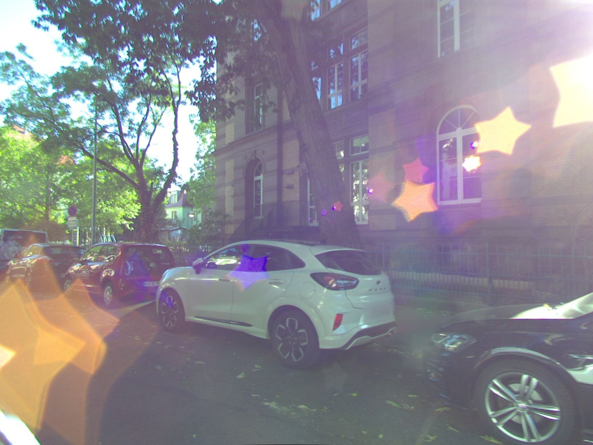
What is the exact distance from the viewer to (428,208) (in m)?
11.8

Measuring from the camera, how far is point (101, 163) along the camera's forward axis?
1869cm

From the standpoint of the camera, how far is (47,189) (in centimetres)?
2723

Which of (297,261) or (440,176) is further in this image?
(440,176)

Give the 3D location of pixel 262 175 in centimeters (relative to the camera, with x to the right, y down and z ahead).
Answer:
(-177, -240, 1955)

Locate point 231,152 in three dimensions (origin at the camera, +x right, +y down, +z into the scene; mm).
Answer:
(-3800, -3984, 21562)

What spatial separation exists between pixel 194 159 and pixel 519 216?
1072 inches

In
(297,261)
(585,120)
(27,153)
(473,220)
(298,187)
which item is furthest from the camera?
(27,153)

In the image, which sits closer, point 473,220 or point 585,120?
point 585,120

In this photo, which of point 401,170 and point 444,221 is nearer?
point 444,221

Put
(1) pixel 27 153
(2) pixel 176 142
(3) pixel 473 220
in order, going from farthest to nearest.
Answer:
(1) pixel 27 153 > (2) pixel 176 142 > (3) pixel 473 220

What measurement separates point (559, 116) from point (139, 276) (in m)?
10.9

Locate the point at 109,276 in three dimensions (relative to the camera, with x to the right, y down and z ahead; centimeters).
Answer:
(-407, 114, 799)

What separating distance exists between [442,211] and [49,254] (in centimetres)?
1215

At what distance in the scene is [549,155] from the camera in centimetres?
957

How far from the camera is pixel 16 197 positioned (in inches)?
1118

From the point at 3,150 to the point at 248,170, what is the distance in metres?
28.9

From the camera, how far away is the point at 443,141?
12348 millimetres

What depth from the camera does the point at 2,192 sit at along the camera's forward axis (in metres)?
28.6

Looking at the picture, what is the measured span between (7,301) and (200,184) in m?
25.4

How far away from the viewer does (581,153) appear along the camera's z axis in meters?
9.07

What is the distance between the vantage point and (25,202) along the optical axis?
26.6 m

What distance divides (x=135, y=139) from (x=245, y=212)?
6.99 m
